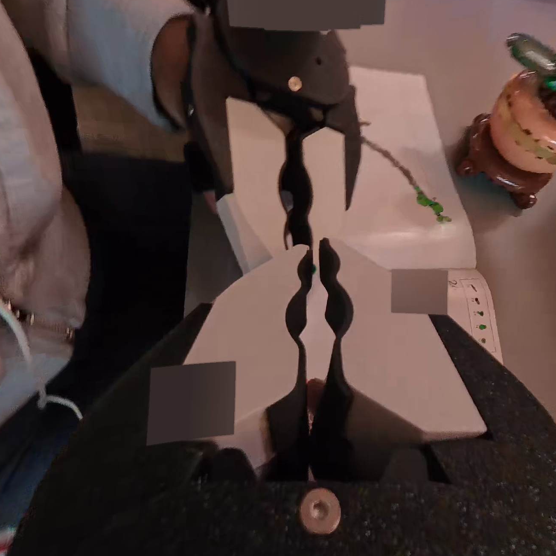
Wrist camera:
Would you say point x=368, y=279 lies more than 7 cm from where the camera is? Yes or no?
Yes.

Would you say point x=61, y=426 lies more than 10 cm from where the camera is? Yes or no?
Yes.

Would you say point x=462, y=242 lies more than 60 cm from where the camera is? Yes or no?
No.

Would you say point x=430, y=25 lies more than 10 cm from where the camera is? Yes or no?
Yes.

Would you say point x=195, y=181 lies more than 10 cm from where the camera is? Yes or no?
Yes.

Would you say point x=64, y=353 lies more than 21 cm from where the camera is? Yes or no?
Yes.

